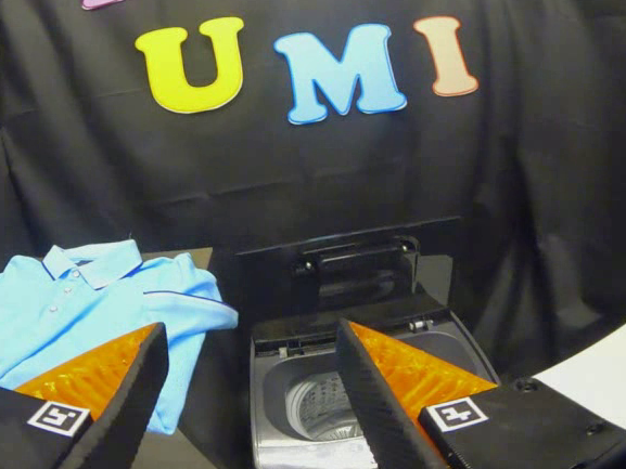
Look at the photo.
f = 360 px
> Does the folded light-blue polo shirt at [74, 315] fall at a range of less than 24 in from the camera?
yes
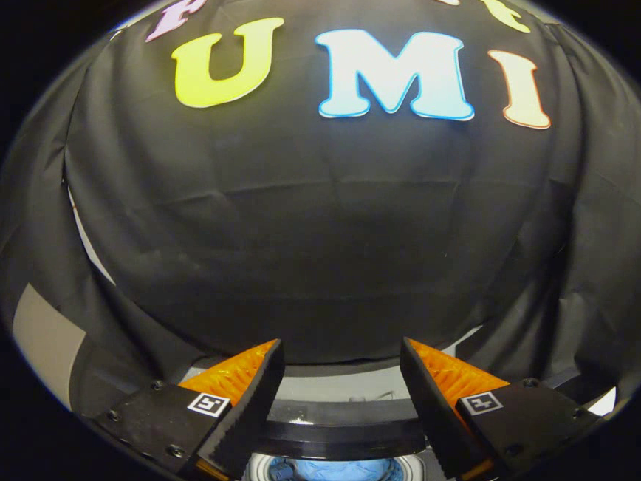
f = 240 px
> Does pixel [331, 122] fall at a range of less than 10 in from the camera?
no
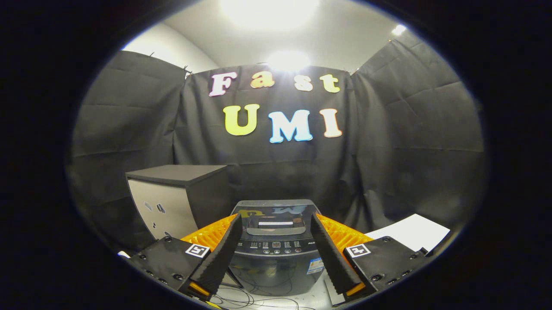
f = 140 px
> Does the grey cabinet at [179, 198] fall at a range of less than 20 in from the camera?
yes
